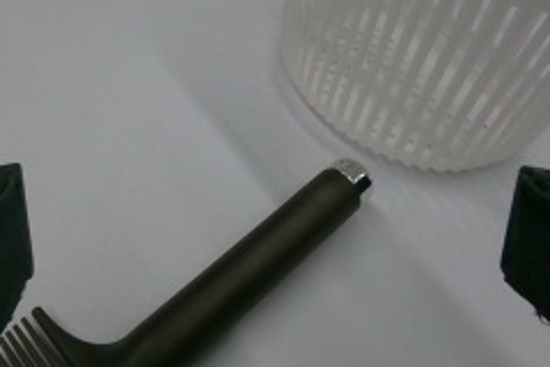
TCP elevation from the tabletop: 6.7 cm
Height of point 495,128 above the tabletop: 3.2 cm
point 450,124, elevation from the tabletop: 3.2 cm
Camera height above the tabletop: 15.3 cm
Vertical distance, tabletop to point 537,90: 5.1 cm
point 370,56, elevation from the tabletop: 4.6 cm
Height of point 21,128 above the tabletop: 0.0 cm
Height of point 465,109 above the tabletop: 4.1 cm
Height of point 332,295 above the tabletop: 0.0 cm
